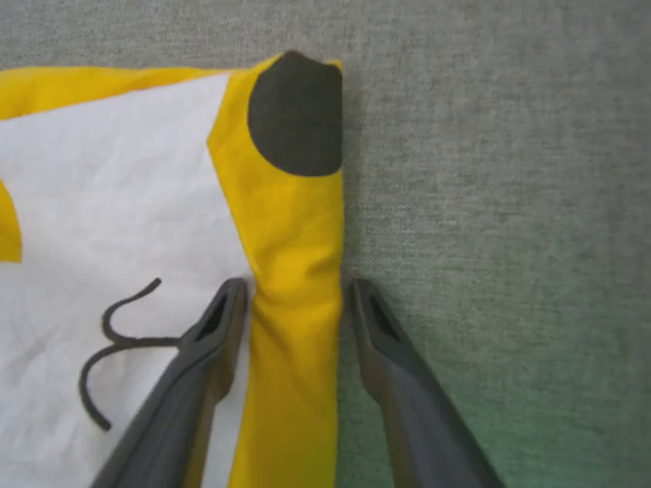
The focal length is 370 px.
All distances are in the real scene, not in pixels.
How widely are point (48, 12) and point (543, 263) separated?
0.621 ft

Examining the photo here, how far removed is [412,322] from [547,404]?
0.04 metres

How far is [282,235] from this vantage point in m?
0.09

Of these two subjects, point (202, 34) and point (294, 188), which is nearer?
point (294, 188)

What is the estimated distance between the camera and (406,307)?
0.10 meters

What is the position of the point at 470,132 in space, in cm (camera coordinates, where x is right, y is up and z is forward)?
(3.7, 2.9, 9.6)

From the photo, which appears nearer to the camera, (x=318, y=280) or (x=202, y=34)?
(x=318, y=280)

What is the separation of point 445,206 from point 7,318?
0.390 ft

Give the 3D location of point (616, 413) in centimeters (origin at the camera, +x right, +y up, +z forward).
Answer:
(6.7, -3.9, 8.7)

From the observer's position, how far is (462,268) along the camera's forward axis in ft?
0.31

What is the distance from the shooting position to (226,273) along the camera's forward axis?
9.9cm

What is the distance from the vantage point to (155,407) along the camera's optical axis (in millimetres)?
65

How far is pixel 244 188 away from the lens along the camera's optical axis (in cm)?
9.2

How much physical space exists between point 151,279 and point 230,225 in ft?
0.10

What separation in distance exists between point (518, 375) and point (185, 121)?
0.10m

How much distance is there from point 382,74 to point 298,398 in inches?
3.52

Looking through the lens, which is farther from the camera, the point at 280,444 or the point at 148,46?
the point at 148,46

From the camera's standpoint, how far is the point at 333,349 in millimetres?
95

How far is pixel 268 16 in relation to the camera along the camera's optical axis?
0.362 ft

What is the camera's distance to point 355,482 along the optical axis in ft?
0.31

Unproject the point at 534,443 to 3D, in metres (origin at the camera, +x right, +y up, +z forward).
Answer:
(0.049, -0.047, 0.089)
